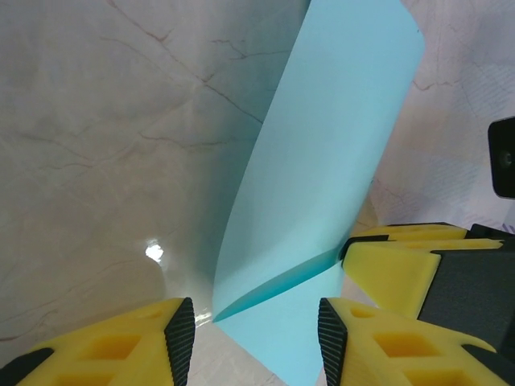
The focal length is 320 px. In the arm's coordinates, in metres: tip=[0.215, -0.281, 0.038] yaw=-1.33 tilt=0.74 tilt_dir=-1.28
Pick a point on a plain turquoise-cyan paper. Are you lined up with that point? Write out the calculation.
Plain turquoise-cyan paper: pixel (358, 50)
Going straight down, the gripper lands at: (211, 278)
Gap right in the image ≈ 0.068 m
Gap up in the image ≈ 0.071 m
Image right, in the arm's axes = (cos(yaw), sin(yaw)) = (cos(-1.33), sin(-1.33)) = (0.238, -0.971)
Image up, in the arm's axes = (-sin(yaw), cos(yaw)) = (0.971, 0.238)
Move = gap right · image right + gap up · image up = 0.068 · (0.238, -0.971) + 0.071 · (0.971, 0.238) = (0.085, -0.049) m
Target = tip + move = (0.215, -0.281) + (0.085, -0.049) = (0.300, -0.330) m
Distance to move = √(0.085² + (-0.049)²) = 0.098 m
Lined up (within 0.02 m)? 0.098 ≥ 0.02, so no
